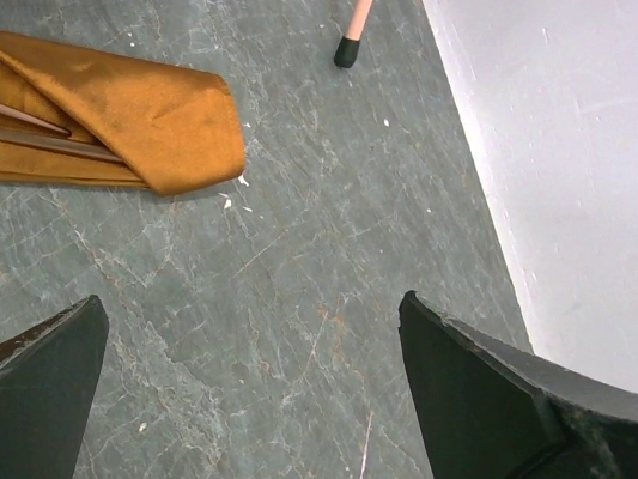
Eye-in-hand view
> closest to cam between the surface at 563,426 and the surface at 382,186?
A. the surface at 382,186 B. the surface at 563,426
B
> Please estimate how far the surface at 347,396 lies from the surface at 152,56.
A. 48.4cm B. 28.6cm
B
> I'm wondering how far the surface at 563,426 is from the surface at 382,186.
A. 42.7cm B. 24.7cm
A
